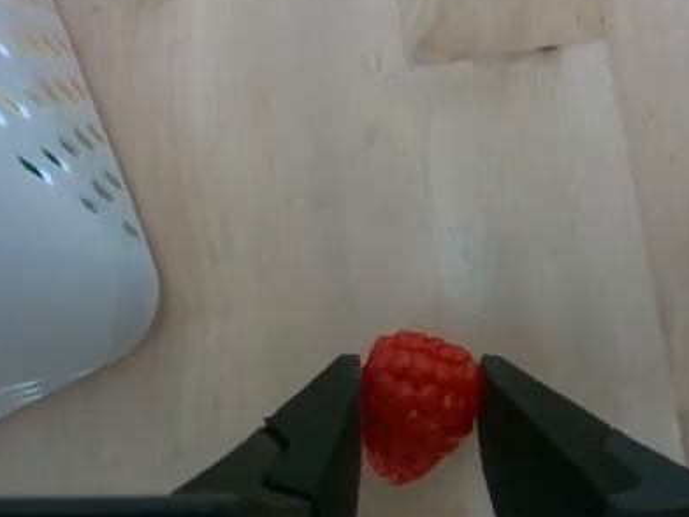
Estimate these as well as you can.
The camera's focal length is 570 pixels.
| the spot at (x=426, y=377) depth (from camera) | 97 mm |
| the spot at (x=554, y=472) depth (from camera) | 67 mm |
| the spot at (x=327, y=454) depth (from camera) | 67 mm |
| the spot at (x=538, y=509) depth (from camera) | 71 mm |
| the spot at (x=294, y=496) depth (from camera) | 57 mm |
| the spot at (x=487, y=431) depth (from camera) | 92 mm |
